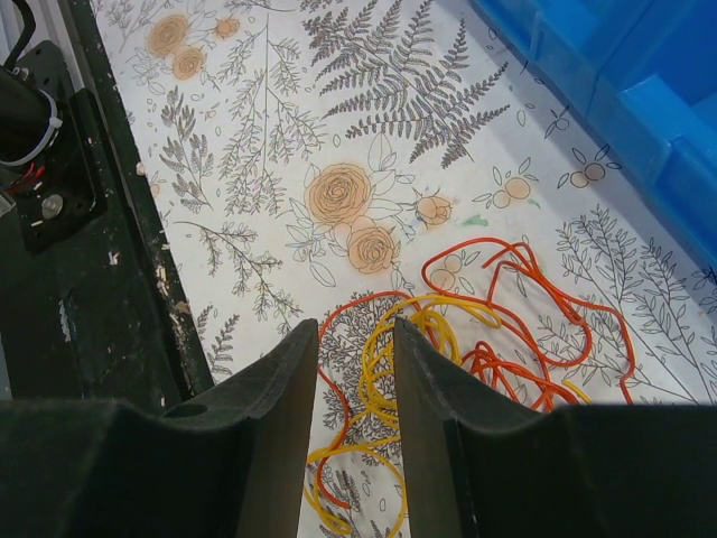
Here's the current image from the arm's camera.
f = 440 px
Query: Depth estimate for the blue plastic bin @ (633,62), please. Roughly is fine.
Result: Approximately 16 centimeters
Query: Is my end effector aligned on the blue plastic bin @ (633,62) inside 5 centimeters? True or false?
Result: False
